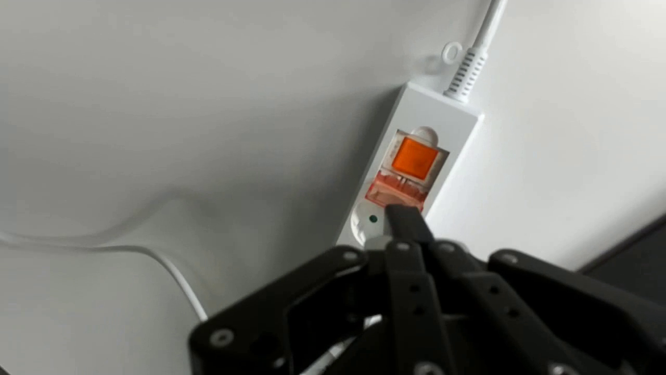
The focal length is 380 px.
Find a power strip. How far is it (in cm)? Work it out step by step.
Pixel: (431, 126)
Edges: (371, 160), (439, 191)
Apparent span = sqrt((439 - 371)^2 + (191 - 160)^2) = 75 px
Actual span: about 4.8 cm
Distance from the camera = focal length * actual span / apparent span = 380 * 4.8 / 75 = 24.3 cm
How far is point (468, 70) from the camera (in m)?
0.24
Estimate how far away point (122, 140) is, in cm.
32.4
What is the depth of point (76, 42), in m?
0.31
